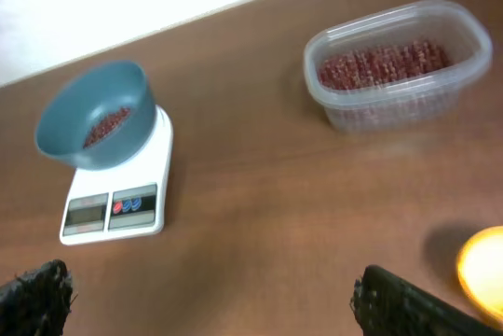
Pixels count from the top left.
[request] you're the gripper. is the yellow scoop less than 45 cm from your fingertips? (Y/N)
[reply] Y
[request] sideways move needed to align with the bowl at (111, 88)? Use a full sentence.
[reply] For the fingers to line up with the bowl at (111, 88), the hand should shift 16 cm to the left.
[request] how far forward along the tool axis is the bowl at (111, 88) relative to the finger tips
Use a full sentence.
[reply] In the gripper's forward direction, the gap from the tips to the bowl at (111, 88) measures 39 cm.
